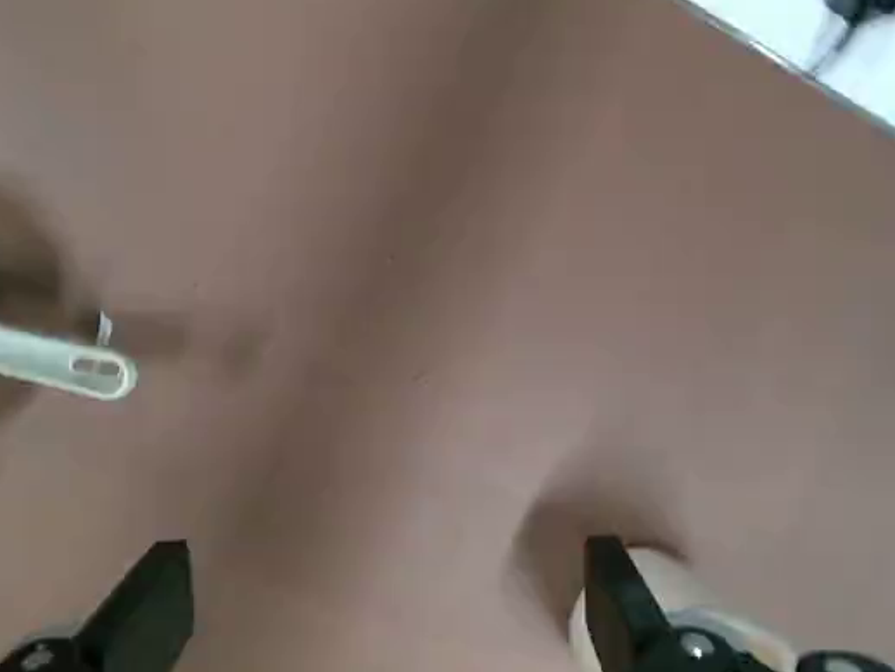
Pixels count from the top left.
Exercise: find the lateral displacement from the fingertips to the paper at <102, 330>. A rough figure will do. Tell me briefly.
Roughly 248 mm to the left.
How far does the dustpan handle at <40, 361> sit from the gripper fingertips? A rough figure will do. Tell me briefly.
About 445 mm.
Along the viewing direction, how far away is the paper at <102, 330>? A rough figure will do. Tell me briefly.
518 mm or so.
